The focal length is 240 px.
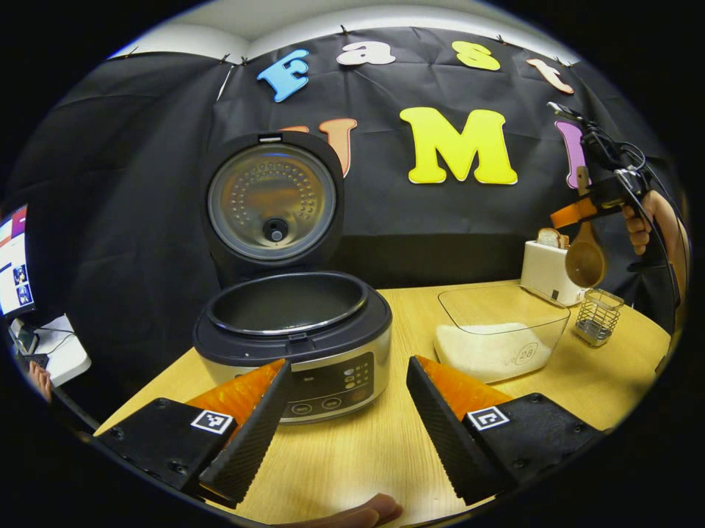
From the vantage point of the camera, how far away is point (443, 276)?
2.138 ft

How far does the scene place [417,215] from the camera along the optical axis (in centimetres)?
60.1

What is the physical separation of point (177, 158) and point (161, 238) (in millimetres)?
331

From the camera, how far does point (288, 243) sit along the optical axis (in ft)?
1.15

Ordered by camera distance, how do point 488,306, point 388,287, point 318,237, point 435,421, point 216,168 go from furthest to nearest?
point 388,287, point 488,306, point 318,237, point 216,168, point 435,421

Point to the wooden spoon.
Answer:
(584, 260)

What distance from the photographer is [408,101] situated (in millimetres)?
521

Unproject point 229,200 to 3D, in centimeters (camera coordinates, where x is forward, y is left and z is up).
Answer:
(28.6, 17.4, 10.3)

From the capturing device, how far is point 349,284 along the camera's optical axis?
0.30 m

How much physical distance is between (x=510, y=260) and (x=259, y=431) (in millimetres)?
748

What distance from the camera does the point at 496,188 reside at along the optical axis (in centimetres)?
53.0

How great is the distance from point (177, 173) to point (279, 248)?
25.17 inches

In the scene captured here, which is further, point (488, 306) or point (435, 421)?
point (488, 306)

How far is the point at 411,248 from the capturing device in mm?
625

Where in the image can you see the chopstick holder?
[597,317]

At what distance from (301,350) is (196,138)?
3.065 feet

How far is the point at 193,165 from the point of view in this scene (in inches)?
24.55

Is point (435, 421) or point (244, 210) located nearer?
point (435, 421)

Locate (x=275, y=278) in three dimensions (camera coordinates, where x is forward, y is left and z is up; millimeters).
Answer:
(327, 112, -24)
